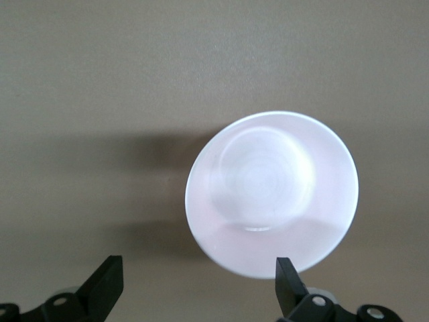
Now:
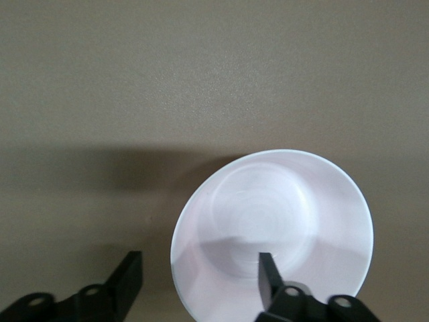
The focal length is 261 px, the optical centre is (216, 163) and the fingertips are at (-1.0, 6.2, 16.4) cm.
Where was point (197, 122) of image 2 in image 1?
[203, 95]
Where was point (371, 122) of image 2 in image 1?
[362, 85]
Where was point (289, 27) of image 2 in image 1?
[281, 2]
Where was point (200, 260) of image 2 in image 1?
[213, 214]
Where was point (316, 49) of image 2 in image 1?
[307, 20]
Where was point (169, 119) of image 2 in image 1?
[178, 93]
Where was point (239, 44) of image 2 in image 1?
[236, 22]
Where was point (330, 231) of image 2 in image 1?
[324, 184]
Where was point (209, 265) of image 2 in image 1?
[221, 218]
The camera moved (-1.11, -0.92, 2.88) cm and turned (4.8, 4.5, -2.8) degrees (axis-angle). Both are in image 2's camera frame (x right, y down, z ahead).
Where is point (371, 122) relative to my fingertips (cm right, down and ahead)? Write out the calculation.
Match in image 1: (362, 85)
Lens distortion: small
Corrected for the turn = (362, 85) rotated by (-4.8, -4.5, 2.8) degrees = (337, 117)
Disparity in x = 337 - 371 = -34 px
Pixels from centre = 337 - 216 = 121 px
Depth = (focal length * move right - pixels from centre * move ahead) / disparity = (261 * (-1.11) - 121 * 2.88) / (-34) = (-289.71 - 348.48) / (-34) = -638.19 / (-34) = 18.8 cm
Right of the camera = (x - centre x) * depth / focal length = (371 - 216) * 18.8 / 261 = 11.2 cm
Down from the camera = (y - centre y) * depth / focal length = (122 - 163) * 18.8 / 261 = -3.0 cm
Offset = (right, down, depth) - fingertips = (11.2, -3.0, 18.8) - (-1.0, 6.2, 16.4) = (12.2, -9.2, 2.4) cm
Between the fingers? no
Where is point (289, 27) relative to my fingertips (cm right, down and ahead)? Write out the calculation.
Match in image 1: (281, 2)
Lens distortion: small
Corrected for the turn = (281, 2) rotated by (-4.8, -4.5, 2.8) degrees = (264, 36)
Disparity in x = 264 - 289 = -25 px
Pixels from centre = 264 - 216 = 48 px
Depth = (focal length * move right - pixels from centre * move ahead) / disparity = (261 * (-1.11) - 48 * 2.88) / (-25) = (-289.71 - 138.24) / (-25) = -427.95 / (-25) = 17.1 cm
Right of the camera ~ 4.8 cm
Down from the camera ~ -9.1 cm
Offset = (right, down, depth) - fingertips = (4.8, -9.1, 17.1) - (-1.0, 6.2, 16.4) = (5.8, -15.3, 0.7) cm
Between the fingers? no
